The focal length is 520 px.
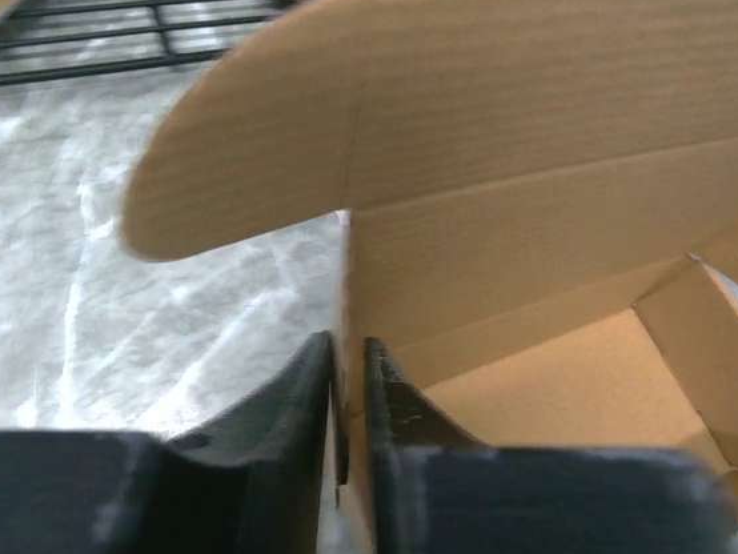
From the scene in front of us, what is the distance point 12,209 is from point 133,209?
0.586 feet

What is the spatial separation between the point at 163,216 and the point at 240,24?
0.228 m

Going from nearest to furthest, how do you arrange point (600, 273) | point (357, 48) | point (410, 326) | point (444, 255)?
point (357, 48), point (444, 255), point (410, 326), point (600, 273)

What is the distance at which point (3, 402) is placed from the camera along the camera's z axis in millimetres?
196

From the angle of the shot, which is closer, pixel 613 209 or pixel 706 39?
pixel 706 39

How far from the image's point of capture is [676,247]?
0.202 m

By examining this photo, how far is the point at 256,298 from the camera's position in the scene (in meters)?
0.232

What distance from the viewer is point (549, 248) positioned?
6.20 inches

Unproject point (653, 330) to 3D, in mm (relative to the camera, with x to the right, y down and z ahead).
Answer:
(145, 28, 264)

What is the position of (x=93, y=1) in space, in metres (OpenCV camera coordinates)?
(-0.136, -0.136, 0.258)

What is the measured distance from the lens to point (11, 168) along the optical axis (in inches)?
8.88

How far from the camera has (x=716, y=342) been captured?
23.6 cm

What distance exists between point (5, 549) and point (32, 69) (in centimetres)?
27.5

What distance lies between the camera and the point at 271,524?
0.063 meters

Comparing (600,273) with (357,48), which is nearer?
(357,48)

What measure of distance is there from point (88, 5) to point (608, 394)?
0.318 m

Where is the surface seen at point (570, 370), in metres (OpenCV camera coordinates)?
(0.098, 0.046, 0.252)

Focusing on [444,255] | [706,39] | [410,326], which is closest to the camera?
[706,39]

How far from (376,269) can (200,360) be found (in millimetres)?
120

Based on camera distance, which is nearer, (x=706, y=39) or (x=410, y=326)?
(x=706, y=39)

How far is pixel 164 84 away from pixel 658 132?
0.737 feet

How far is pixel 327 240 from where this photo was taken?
0.819ft

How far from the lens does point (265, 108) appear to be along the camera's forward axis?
0.256 feet
